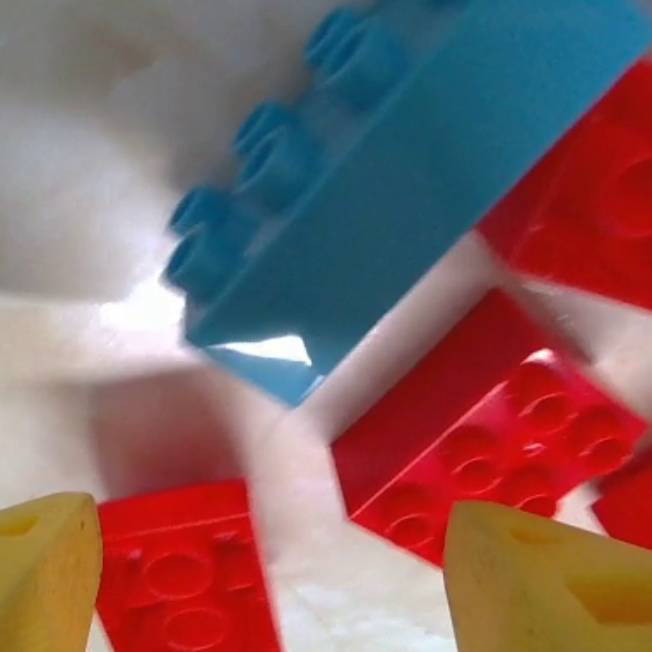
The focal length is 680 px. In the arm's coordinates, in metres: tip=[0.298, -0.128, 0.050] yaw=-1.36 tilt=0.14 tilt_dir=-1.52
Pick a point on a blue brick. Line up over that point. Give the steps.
Blue brick: pixel (503, 26)
Where the gripper would land: (247, 374)
Offset right in the image ≈ 0.024 m
Offset up in the image ≈ 0.065 m
Image right, in the arm's axes = (cos(yaw), sin(yaw)) = (cos(-1.36), sin(-1.36)) = (0.209, -0.978)
Image up, in the arm's axes = (-sin(yaw), cos(yaw)) = (0.978, 0.209)
Move = offset right × image right + offset up × image up = 0.024 × (0.209, -0.978) + 0.065 × (0.978, 0.209) = (0.069, -0.010) m
Target = tip + move = (0.298, -0.128) + (0.069, -0.010) = (0.367, -0.138) m
Length of the move = √(0.069² + (-0.010)²) = 0.070 m
Lined up to begin with (within 0.02 m)? 0.070 ≥ 0.02, so no
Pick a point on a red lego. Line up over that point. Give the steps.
Red lego: pixel (495, 420)
Where the gripper would land: (247, 374)
Offset right in the image ≈ 0.040 m
Offset up in the image ≈ 0.002 m
Image right, in the arm's axes = (cos(yaw), sin(yaw)) = (cos(-1.36), sin(-1.36)) = (0.209, -0.978)
Image up, in the arm's axes = (-sin(yaw), cos(yaw)) = (0.978, 0.209)
Move = offset right × image right + offset up × image up = 0.040 × (0.209, -0.978) + 0.002 × (0.978, 0.209) = (0.010, -0.039) m
Target = tip + move = (0.298, -0.128) + (0.010, -0.039) = (0.308, -0.167) m
Length of the move = √(0.010² + (-0.039)²) = 0.040 m
Lined up to begin with (within 0.02 m)? 0.040 ≥ 0.02, so no
